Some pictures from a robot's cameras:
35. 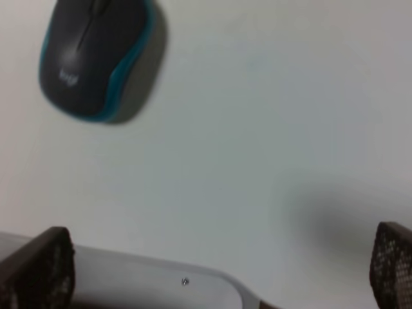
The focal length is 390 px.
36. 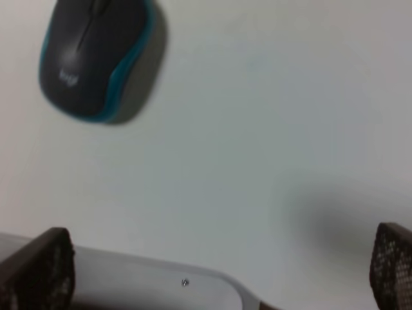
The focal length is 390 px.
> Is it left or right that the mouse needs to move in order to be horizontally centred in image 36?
right
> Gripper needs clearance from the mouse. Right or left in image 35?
right
